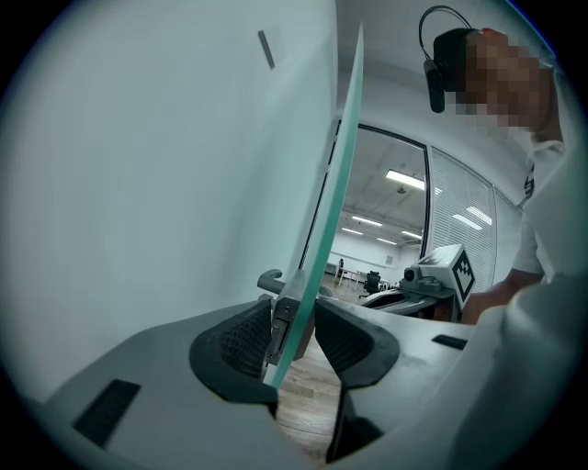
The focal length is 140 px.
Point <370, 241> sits 159.4 inches from the camera.
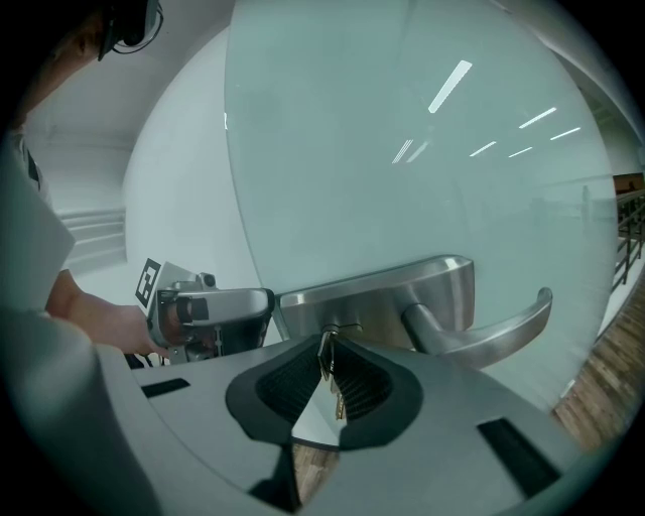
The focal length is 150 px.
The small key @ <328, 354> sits 4.0 inches from the camera.
